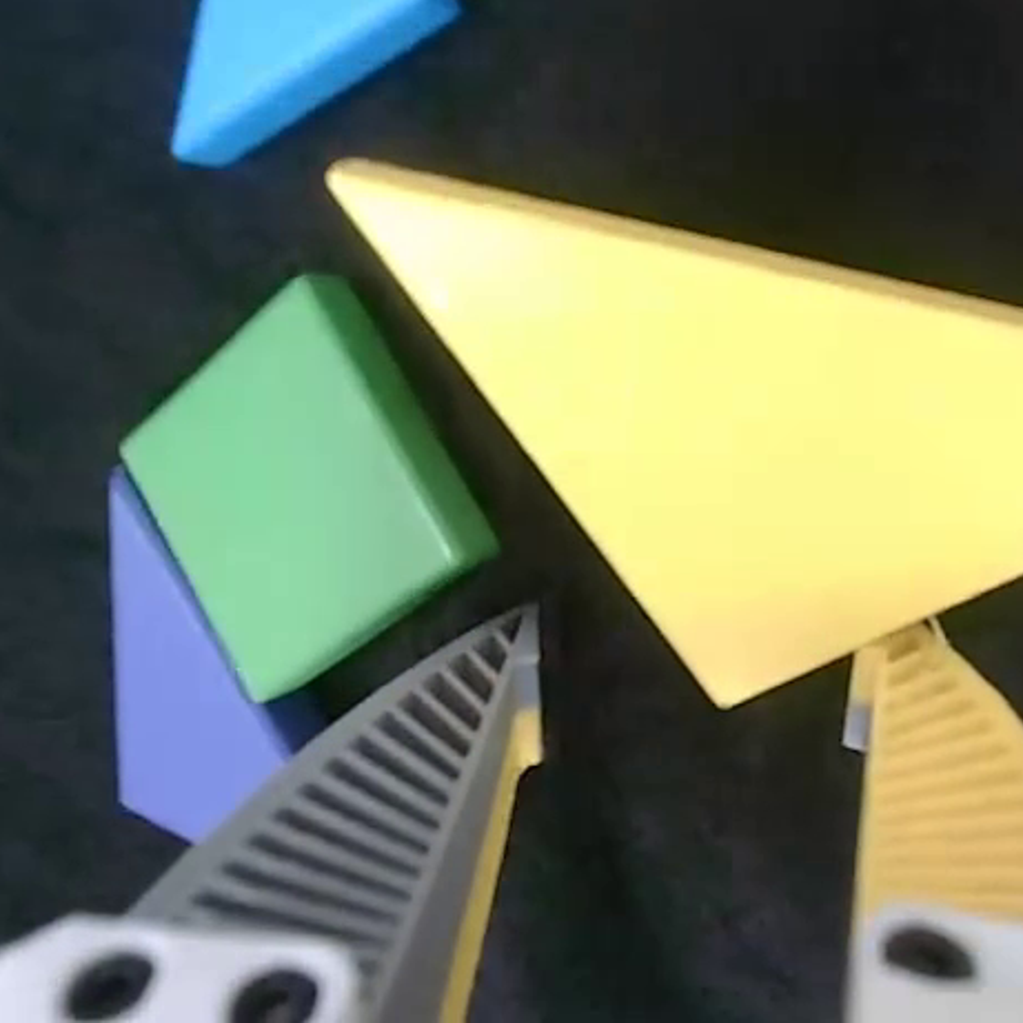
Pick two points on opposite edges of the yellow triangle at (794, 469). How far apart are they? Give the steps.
True size: about 4.9 cm
Opposite edges: (742, 699), (840, 269)
Size in the image = sqrt((840 - 742)^2 + (699 - 269)^2) = 441 px
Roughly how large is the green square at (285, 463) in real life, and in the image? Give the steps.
True size: about 3.7 cm
Opposite edges: (219, 348), (381, 629)
Size in the image = sqrt((381 - 219)^2 + (629 - 348)^2) = 324 px
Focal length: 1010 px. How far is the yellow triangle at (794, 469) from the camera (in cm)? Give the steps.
Distance = focal length * true size / size in the image = 1010 * 4.9 / 441 = 11.2 cm
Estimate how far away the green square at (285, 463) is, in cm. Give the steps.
Distance = focal length * true size / size in the image = 1010 * 3.7 / 324 = 11.5 cm
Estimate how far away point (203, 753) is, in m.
0.13
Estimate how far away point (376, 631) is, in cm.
12.0
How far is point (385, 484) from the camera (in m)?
0.11
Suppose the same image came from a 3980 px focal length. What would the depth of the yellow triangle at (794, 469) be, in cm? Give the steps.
Distance = focal length * true size / size in the image = 3980 * 4.9 / 441 = 44.2 cm
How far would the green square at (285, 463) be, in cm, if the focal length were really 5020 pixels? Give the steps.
Distance = focal length * true size / size in the image = 5020 * 3.7 / 324 = 57.3 cm
